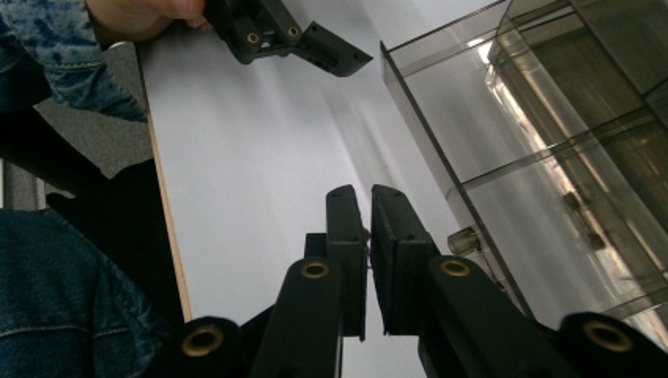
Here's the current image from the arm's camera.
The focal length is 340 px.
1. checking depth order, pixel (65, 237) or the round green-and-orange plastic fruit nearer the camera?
Round green-and-orange plastic fruit not visible.
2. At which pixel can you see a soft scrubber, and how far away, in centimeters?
No soft scrubber in this image.
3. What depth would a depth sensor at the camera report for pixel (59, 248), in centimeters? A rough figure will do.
~26 centimeters.
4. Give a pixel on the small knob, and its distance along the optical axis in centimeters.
(463, 238), 14 centimeters
